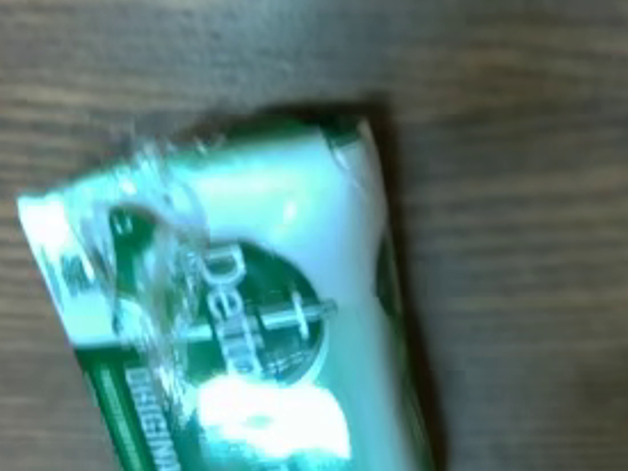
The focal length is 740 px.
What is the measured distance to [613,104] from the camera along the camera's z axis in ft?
0.406

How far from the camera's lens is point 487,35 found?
122 mm

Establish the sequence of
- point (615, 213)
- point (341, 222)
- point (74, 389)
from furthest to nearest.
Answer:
point (74, 389), point (615, 213), point (341, 222)

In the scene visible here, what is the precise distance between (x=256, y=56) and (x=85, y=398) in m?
0.080

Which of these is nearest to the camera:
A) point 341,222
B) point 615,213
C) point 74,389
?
point 341,222

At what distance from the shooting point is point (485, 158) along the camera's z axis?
129mm

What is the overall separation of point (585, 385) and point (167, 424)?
0.258ft

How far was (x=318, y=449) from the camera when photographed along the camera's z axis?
121 millimetres

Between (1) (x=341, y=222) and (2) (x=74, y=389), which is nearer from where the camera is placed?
(1) (x=341, y=222)

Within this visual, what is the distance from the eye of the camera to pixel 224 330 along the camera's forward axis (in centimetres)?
11.3

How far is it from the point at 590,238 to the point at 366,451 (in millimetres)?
54

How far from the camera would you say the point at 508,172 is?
130mm

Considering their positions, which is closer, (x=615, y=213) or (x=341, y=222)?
(x=341, y=222)

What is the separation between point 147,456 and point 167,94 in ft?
0.204

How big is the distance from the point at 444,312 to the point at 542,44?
0.051 m

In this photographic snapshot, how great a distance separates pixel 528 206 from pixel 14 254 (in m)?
0.098

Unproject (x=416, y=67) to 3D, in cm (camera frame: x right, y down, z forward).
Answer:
(1.7, -2.8, 12.5)

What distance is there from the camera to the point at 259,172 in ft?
0.346

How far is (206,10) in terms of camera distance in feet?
0.413

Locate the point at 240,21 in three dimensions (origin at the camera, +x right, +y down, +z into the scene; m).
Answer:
(-0.012, -0.036, 0.126)

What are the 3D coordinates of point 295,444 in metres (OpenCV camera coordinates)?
(-0.003, 0.034, 0.121)

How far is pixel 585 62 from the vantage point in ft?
0.400

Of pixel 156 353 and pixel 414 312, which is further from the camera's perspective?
pixel 414 312
